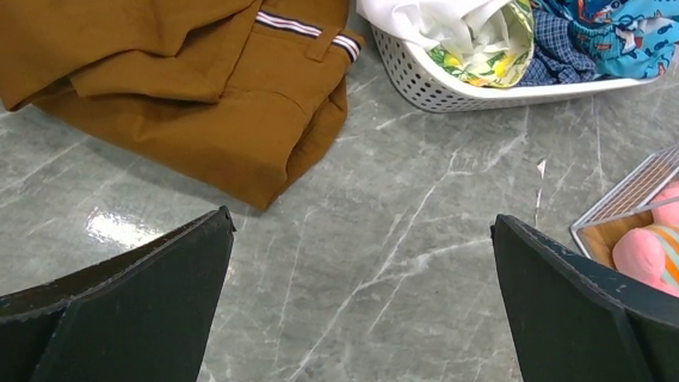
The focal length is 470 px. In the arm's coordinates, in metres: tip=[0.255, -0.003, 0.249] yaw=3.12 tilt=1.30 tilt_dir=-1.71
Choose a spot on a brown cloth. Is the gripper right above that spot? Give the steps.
Brown cloth: at (173, 8)
Going straight down, the gripper lands at: (245, 300)
Error right in the picture ≈ -0.087 m
Error up in the picture ≈ 0.203 m
Picture right, in the arm's axes = (cos(yaw), sin(yaw)) = (cos(3.12), sin(3.12)) = (-1.000, 0.022)
Picture up, in the arm's axes = (-sin(yaw), cos(yaw)) = (-0.022, -1.000)
Move = error right × picture right + error up × picture up = -0.087 × (-1.000, 0.022) + 0.203 × (-0.022, -1.000) = (0.083, -0.205) m
Target = tip + move = (0.255, -0.003) + (0.083, -0.205) = (0.338, -0.208) m
Distance to move = √(0.083² + (-0.205)²) = 0.221 m
Lined up (within 0.02 m)? 0.221 ≥ 0.02, so no
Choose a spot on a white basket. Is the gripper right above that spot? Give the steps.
White basket: at (420, 80)
Going straight down, the gripper lands at: (245, 300)
Error right in the picture ≈ 0.122 m
Error up in the picture ≈ 0.194 m
Picture right, in the arm's axes = (cos(yaw), sin(yaw)) = (cos(3.12), sin(3.12)) = (-1.000, 0.022)
Picture up, in the arm's axes = (-sin(yaw), cos(yaw)) = (-0.022, -1.000)
Move = error right × picture right + error up × picture up = 0.122 × (-1.000, 0.022) + 0.194 × (-0.022, -1.000) = (-0.126, -0.191) m
Target = tip + move = (0.255, -0.003) + (-0.126, -0.191) = (0.129, -0.194) m
Distance to move = √((-0.126)² + (-0.191)²) = 0.229 m
Lined up (within 0.02 m)? 0.229 ≥ 0.02, so no
